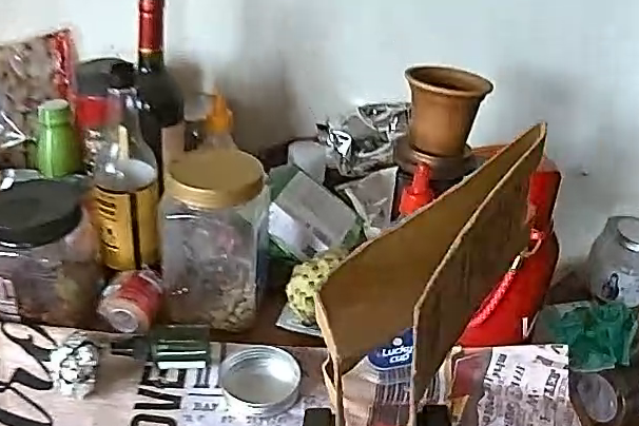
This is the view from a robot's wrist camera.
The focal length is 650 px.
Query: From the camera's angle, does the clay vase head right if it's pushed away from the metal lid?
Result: yes
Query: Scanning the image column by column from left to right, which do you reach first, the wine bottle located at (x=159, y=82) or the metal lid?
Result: the wine bottle
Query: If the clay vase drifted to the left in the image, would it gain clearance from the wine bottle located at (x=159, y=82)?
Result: no
